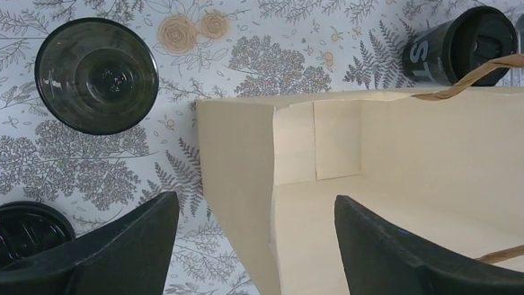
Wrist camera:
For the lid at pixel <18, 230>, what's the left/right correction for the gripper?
left by 23.0 centimeters
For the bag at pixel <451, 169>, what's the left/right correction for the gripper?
right by 17.0 centimeters
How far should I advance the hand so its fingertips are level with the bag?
10.9 centimeters
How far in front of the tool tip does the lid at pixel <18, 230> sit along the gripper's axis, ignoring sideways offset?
7.9 centimeters
